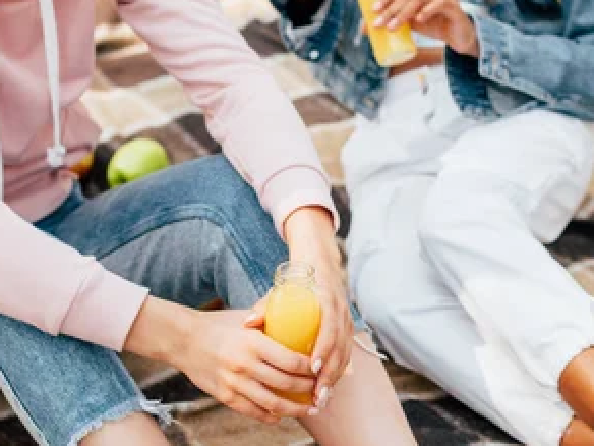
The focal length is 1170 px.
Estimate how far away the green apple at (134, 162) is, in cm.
300.4
